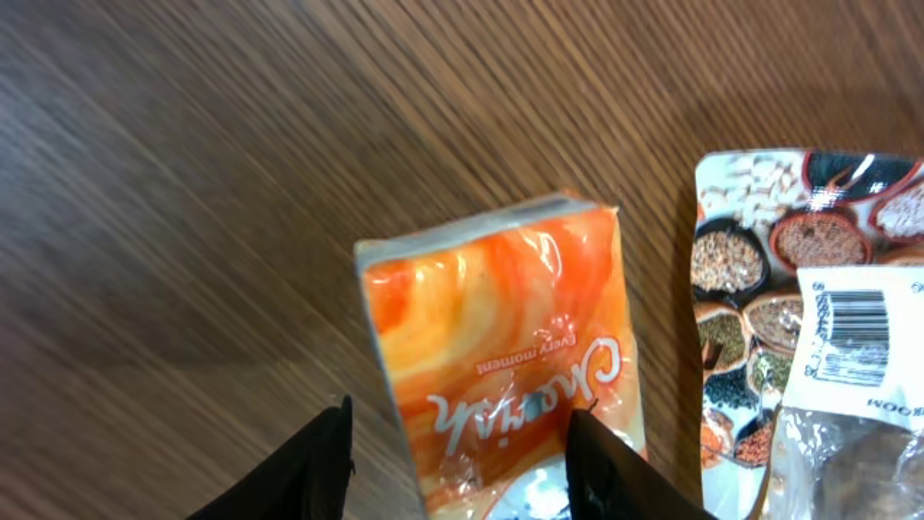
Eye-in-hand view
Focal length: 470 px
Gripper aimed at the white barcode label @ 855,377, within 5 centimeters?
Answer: no
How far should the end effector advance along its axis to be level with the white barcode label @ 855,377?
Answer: approx. 0.016 meters
